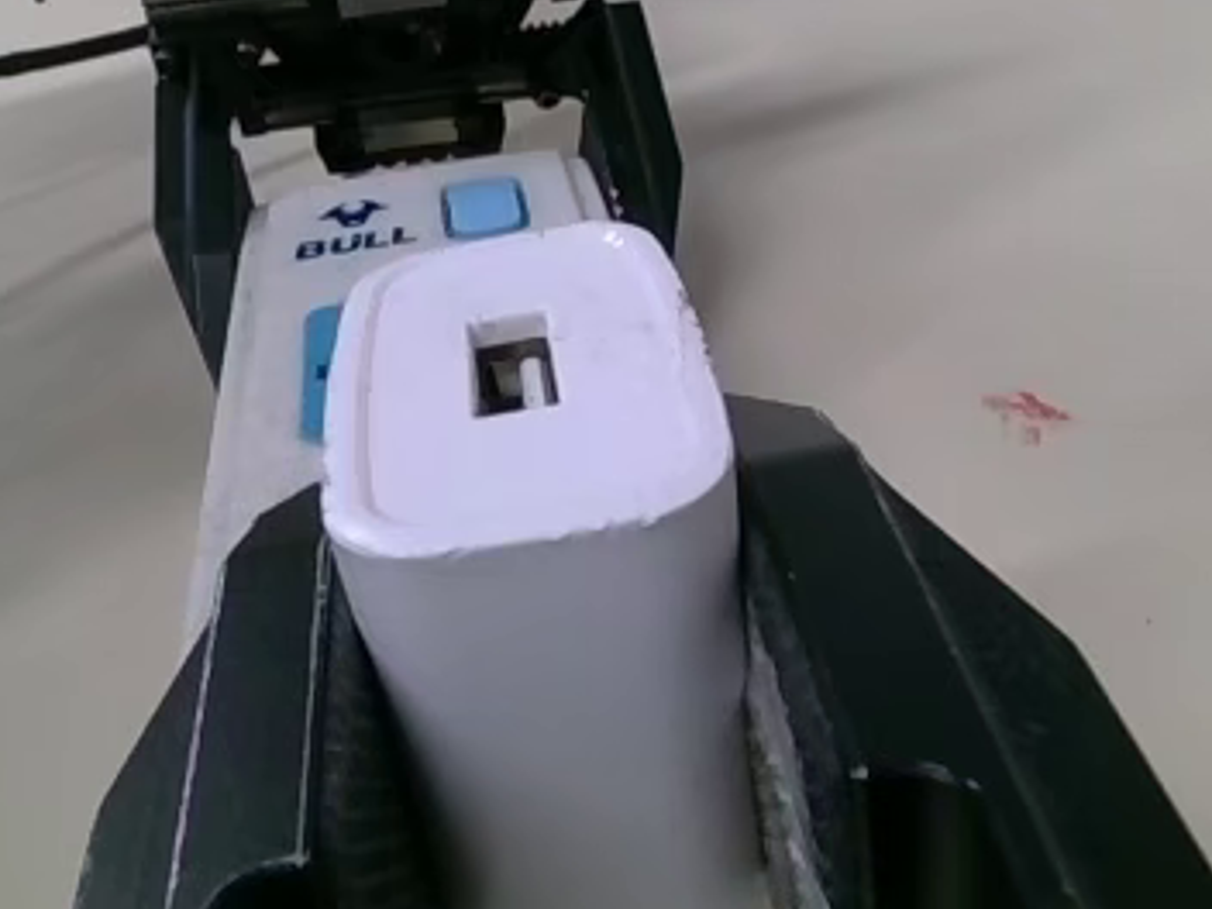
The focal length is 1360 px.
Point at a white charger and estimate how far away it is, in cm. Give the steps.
Pixel: (531, 597)
Edges: (387, 688), (740, 629)
Span in the image = √((740 − 387)² + (688 − 629)²) = 358 px
Real span ≈ 2.0 cm
Depth = focal length × real span / span in the image = 1360 × 2.0 / 358 = 7.6 cm
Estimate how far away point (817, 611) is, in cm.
6.7
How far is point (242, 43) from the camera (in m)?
0.230
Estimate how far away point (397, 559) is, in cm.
6.9
